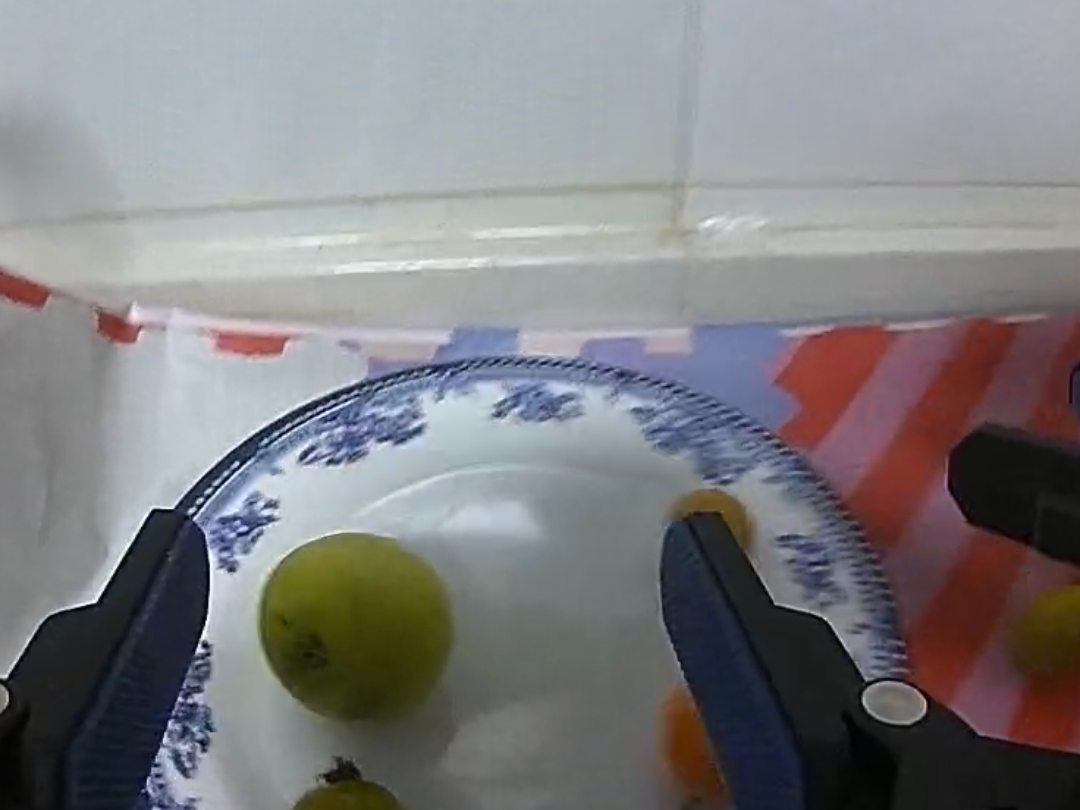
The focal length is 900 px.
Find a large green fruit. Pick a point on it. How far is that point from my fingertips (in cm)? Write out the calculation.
Where the fingertips would meet: at (432, 532), depth ≈ 13.1 cm
Large green fruit: at (351, 615), depth ≈ 20.8 cm
Ahead = object depth - fingertip depth = 20.8 - 13.1 = 7.7 cm
Right of the fingertips ≈ -2.0 cm
Down from the fingertips ≈ 4.2 cm
Total distance = √(ahead² + right² + down²) = √(7.7² + (-2.0)² + 4.2²) = 9.0 cm
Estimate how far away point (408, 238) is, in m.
0.321
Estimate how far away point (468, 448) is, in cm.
29.6
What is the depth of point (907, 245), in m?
0.307
